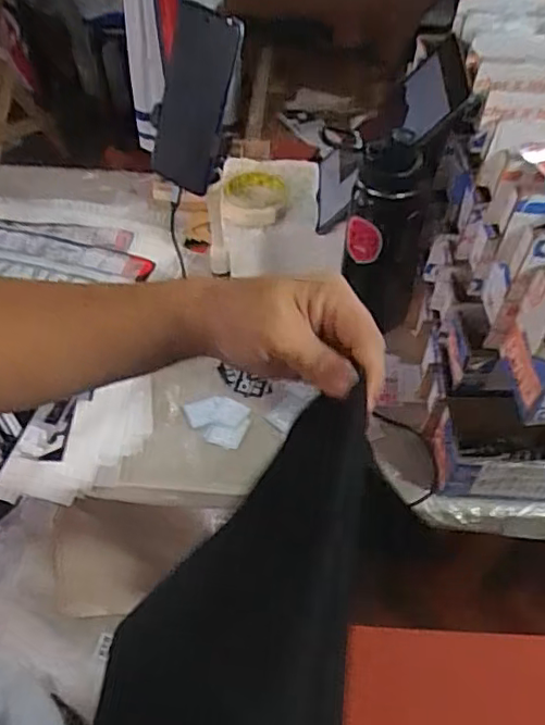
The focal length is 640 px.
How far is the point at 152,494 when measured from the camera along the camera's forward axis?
0.74 meters

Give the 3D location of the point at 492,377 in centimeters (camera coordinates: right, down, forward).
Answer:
(23.8, 1.7, 69.3)

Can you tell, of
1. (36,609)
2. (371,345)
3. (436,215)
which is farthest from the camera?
(36,609)

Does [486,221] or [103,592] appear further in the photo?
[103,592]

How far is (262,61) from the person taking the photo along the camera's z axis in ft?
4.73

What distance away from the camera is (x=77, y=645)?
0.94 m

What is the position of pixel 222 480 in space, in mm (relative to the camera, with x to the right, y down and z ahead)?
(-59, 139, 741)

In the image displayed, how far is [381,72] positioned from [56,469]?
3.649 ft

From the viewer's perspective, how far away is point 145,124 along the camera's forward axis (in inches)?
67.49

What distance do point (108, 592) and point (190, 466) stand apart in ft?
1.25

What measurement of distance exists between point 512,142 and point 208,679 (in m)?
0.60

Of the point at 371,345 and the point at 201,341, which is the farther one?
the point at 201,341

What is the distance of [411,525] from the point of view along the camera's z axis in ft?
4.42

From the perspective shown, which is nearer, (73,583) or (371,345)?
(371,345)

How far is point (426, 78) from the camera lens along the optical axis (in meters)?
0.87

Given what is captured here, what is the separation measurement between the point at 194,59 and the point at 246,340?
458mm

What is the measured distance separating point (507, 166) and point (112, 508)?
819mm

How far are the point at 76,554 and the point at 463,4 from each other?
3.144 ft

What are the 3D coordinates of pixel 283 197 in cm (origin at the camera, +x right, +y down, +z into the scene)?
(1.5, -22.8, 89.7)

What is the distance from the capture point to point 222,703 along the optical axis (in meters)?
0.51

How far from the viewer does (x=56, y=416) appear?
78.2 centimetres

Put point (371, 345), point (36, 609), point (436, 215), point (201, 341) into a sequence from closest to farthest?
point (371, 345)
point (201, 341)
point (436, 215)
point (36, 609)

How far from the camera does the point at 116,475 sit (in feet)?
2.44
